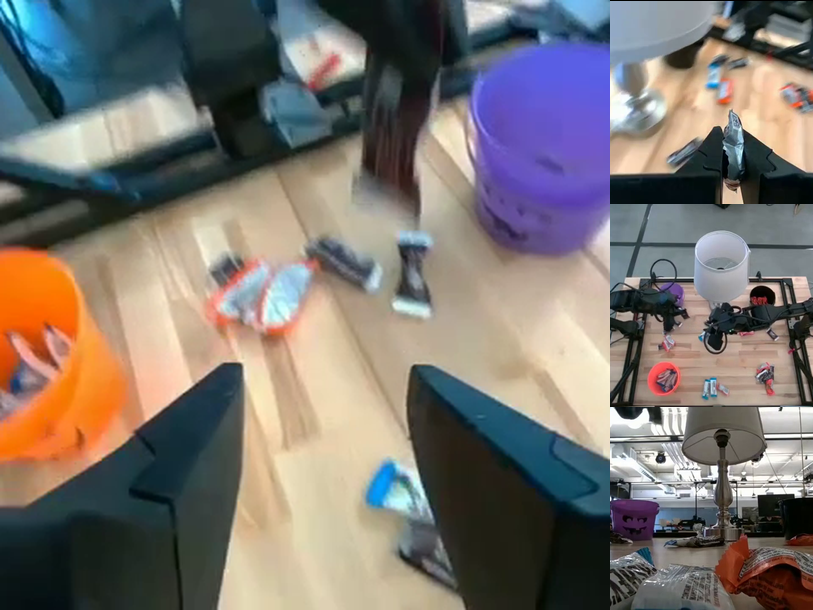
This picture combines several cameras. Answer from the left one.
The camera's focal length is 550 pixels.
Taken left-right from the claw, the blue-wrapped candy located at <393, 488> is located 62 mm to the right.
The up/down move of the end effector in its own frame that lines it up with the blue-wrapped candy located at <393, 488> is 198 mm down.
